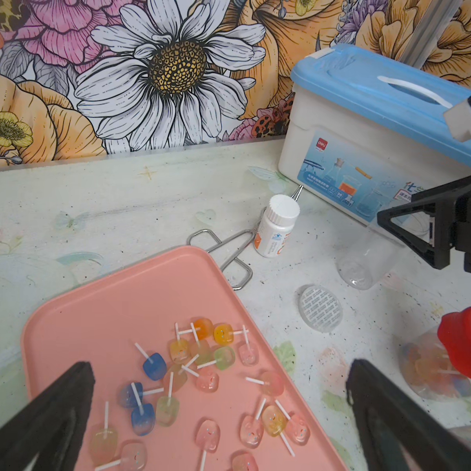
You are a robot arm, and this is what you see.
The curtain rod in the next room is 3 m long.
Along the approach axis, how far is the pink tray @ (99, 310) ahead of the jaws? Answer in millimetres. Roughly 173 millimetres ahead of the tips.
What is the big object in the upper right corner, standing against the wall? It is a white plastic storage box with a blue lid.
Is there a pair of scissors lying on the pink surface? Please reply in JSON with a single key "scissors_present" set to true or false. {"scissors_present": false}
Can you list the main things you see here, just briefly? Lollipops, pink tray, small white bottle, lidded storage box, metal wire tool, round perforated disc, clear cup, floral wall
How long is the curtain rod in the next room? 3 m
